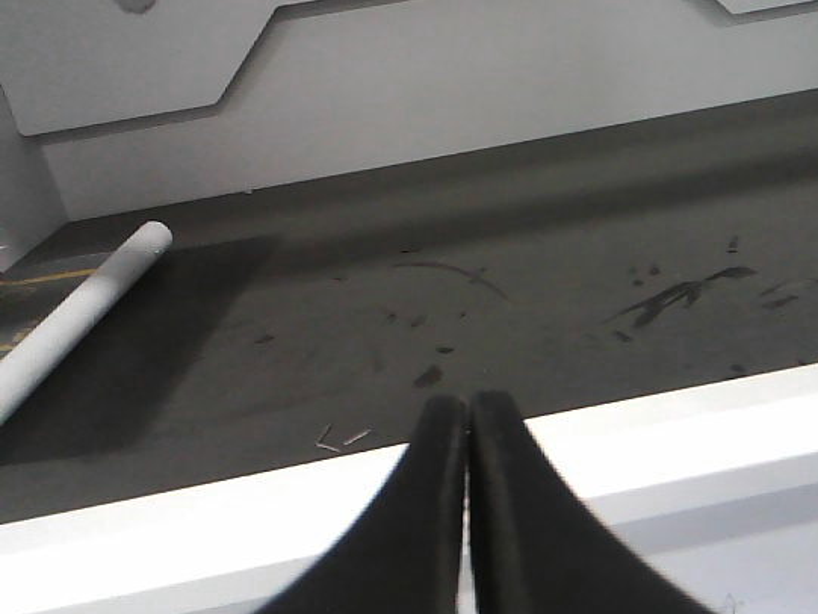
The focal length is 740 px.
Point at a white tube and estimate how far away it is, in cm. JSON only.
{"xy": [24, 366], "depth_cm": 54.7}
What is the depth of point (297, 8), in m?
0.980
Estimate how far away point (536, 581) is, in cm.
6.8
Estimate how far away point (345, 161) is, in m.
1.077
